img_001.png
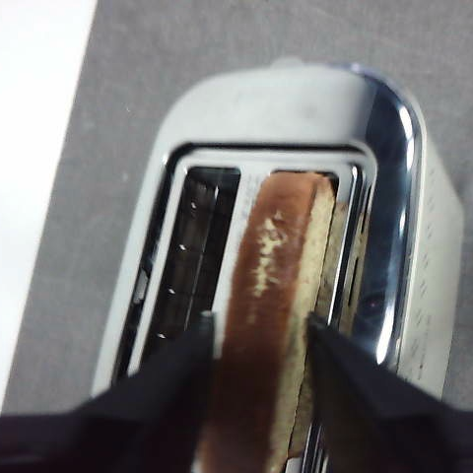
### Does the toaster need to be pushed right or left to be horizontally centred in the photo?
left

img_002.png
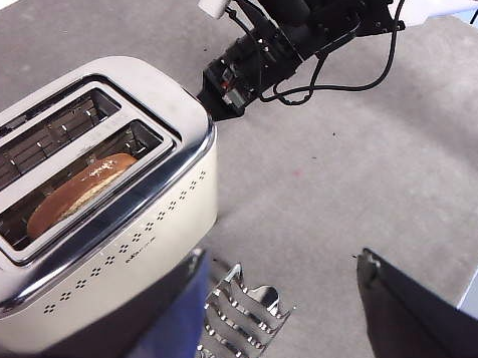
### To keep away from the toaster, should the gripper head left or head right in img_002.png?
right

